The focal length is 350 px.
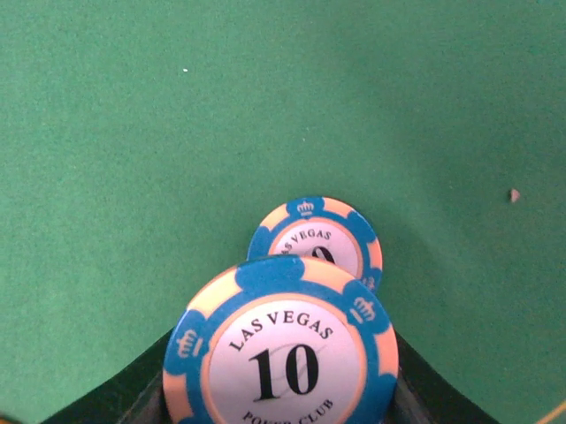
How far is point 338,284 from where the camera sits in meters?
0.063

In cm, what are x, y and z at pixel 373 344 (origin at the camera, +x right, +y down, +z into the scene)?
(1.7, 2.4, 6.3)

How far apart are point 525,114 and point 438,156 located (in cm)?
3.1

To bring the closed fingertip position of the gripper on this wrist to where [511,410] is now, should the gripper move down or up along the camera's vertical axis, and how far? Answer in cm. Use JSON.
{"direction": "down", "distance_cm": 3.1}

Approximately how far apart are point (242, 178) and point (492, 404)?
10.5 cm

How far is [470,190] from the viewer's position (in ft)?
0.346

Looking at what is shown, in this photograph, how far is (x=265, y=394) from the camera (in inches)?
2.42

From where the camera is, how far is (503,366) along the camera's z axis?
0.354ft

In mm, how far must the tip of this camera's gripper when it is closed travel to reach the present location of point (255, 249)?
24

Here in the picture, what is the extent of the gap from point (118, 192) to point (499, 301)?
12.1cm

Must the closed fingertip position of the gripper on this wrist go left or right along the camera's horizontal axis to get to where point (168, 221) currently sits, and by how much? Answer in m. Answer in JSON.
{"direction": "left", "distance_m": 0.035}

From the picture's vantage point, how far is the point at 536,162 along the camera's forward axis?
106 millimetres

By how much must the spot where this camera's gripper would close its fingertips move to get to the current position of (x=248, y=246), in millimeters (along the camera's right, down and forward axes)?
(-11, -22, 8)

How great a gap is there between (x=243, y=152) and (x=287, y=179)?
1.5 cm

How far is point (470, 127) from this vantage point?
4.12 inches

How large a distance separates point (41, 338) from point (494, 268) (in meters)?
0.140

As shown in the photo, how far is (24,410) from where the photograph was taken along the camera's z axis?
0.337ft

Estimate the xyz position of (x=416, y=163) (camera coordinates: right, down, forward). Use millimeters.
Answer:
(41, -14, 105)

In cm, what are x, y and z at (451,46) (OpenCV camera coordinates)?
(5.1, -5.0, 10.4)

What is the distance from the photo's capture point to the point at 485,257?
106mm

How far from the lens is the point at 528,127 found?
105 mm

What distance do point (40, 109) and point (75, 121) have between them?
0.011 meters
